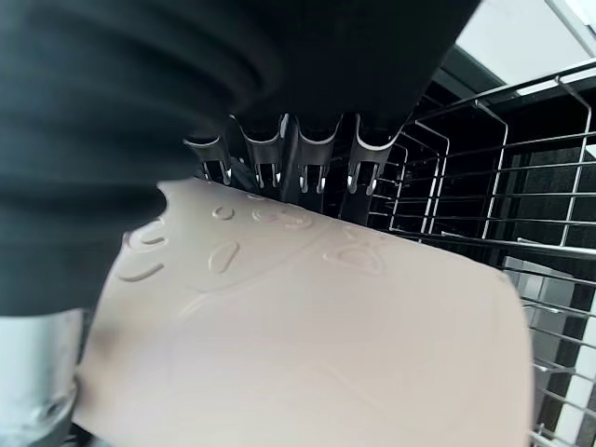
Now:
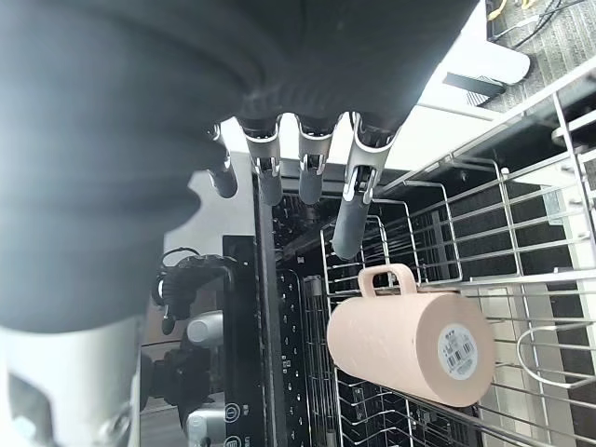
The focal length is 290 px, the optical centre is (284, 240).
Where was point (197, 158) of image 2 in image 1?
on the gripper
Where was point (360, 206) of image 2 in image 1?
moved
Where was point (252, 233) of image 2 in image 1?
hidden
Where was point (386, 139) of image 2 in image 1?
on the gripper
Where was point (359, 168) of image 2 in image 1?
on the gripper
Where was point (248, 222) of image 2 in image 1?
hidden
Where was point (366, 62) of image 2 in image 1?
on the gripper
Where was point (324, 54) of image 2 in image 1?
on the gripper
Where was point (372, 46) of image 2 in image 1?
on the gripper
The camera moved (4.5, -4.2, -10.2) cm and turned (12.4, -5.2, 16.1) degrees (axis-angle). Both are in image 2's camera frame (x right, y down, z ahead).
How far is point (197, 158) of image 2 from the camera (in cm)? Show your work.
Match in image 1: it moves with the camera, so can't triangulate
Estimated depth ≈ 6.1 cm
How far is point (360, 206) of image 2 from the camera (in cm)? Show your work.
Match in image 1: it moved, so can't triangulate
Estimated depth ≈ 13.6 cm
